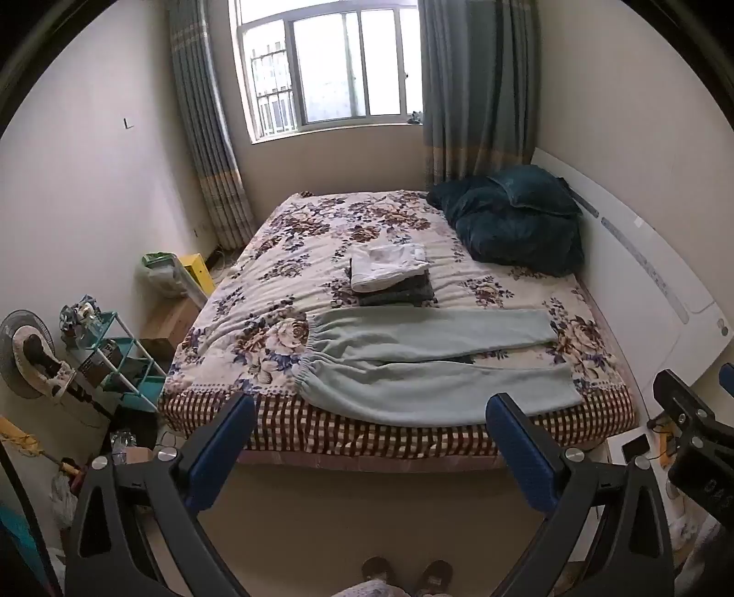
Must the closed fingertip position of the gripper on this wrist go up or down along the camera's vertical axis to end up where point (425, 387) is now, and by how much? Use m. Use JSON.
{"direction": "down", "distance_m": 0.190}

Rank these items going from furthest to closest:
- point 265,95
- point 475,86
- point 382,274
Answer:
point 265,95, point 475,86, point 382,274

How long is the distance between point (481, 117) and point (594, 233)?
3.882 ft

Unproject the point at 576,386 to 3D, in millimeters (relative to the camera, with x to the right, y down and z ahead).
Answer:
(701, 254, 731)

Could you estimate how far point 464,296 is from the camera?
1063 millimetres

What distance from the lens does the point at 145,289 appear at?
5.253 ft

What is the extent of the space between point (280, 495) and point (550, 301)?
1388mm

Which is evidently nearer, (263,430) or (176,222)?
(263,430)

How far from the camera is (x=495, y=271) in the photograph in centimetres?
117.9

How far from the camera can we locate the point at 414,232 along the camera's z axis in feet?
4.795

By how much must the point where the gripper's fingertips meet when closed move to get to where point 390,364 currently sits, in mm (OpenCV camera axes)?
(63, 127, 708)

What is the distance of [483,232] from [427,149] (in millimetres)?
1052

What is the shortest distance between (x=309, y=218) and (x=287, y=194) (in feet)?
2.824

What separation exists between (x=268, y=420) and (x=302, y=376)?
0.564 feet

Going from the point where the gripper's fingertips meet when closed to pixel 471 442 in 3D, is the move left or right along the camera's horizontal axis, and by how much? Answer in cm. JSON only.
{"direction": "right", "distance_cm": 27.2}

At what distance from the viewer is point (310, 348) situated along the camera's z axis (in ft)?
2.950

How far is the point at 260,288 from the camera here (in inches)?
48.61

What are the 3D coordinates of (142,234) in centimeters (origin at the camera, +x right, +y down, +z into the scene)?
(-172.8, -58.2, 154.7)

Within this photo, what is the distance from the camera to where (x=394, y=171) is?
2.085 metres

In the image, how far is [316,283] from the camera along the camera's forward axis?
119.8 centimetres

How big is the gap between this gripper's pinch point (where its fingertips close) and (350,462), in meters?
0.686

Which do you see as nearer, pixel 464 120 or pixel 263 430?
pixel 263 430

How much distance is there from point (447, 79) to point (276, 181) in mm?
1701

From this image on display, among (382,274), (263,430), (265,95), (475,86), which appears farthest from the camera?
(265,95)

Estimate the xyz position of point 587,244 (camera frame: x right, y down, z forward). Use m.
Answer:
(1.152, -0.355, 1.110)

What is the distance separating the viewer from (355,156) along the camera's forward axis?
204.6 cm
